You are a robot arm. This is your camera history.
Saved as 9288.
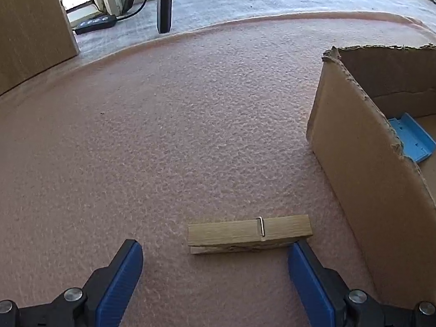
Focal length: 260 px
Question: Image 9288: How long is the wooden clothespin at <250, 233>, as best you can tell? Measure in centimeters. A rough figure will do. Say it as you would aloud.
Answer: six centimetres

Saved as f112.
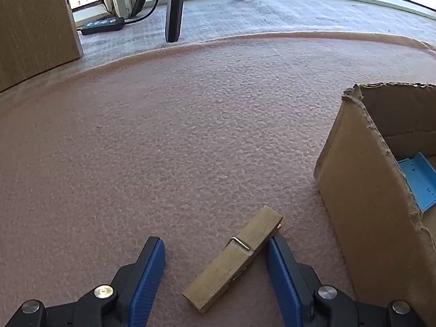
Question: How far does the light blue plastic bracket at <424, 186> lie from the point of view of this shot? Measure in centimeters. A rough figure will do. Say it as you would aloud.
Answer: twelve centimetres

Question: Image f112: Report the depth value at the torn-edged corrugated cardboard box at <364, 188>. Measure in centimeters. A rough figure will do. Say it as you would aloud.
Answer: nine centimetres

